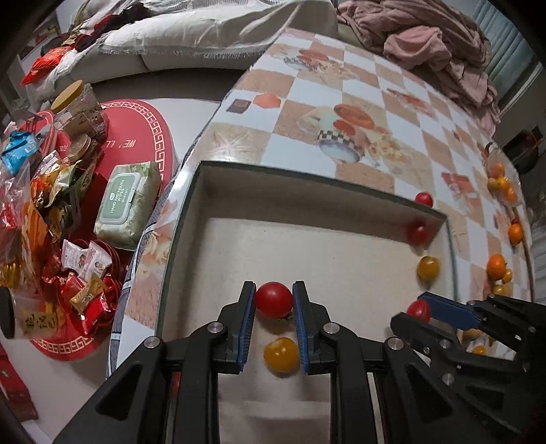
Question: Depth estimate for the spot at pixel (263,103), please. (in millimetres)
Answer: Roughly 197 mm from the viewpoint.

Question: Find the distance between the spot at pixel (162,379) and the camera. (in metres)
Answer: Its depth is about 0.050 m.

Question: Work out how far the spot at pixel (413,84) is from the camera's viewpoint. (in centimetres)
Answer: About 28.7 cm from the camera.

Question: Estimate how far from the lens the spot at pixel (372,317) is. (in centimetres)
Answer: Its depth is about 13.7 cm.

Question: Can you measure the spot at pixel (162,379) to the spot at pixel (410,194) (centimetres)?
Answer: It comes to 23.9 cm.

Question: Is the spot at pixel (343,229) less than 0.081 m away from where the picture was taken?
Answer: no

